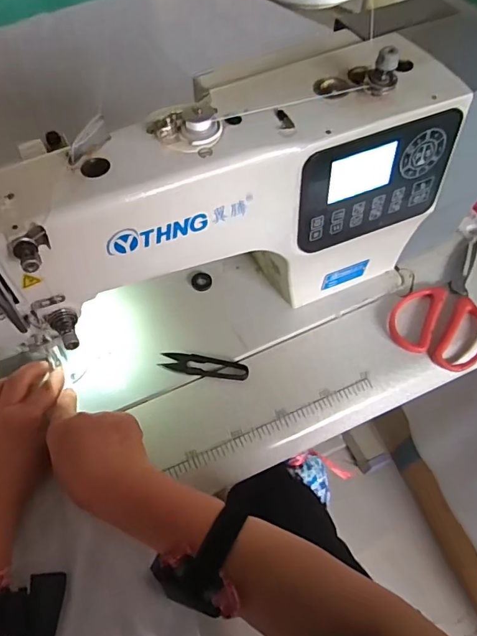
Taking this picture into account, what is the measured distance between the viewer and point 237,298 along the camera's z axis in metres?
0.567

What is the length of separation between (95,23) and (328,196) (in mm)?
2448

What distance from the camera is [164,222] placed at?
1.201ft

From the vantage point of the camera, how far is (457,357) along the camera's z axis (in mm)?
528

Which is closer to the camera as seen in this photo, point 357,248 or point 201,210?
point 201,210

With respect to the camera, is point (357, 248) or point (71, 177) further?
point (357, 248)

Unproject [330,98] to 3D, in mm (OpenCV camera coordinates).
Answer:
(73, -176, 394)

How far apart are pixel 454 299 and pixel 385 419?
68.9 centimetres

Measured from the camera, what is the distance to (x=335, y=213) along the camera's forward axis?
1.415 feet

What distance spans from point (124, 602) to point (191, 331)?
11.03 inches

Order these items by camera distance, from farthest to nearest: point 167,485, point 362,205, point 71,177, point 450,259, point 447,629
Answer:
point 447,629, point 450,259, point 362,205, point 167,485, point 71,177

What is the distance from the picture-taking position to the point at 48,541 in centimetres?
39.9

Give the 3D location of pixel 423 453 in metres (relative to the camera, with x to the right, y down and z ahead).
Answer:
(0.396, 0.294, 1.012)

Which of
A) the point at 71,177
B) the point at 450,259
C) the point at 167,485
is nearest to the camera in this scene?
the point at 71,177

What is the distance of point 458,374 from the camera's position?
0.522 metres

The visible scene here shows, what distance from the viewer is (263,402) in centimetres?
48.9

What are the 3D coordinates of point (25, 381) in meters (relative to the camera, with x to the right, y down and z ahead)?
(-0.222, 0.067, 0.467)

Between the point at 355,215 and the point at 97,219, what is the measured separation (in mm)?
236

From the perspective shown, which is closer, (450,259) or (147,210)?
(147,210)

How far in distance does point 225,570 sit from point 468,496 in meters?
0.736

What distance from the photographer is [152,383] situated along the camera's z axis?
0.504 meters

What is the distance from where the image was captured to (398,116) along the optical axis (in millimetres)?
393

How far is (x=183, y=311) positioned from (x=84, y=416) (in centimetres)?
18.4
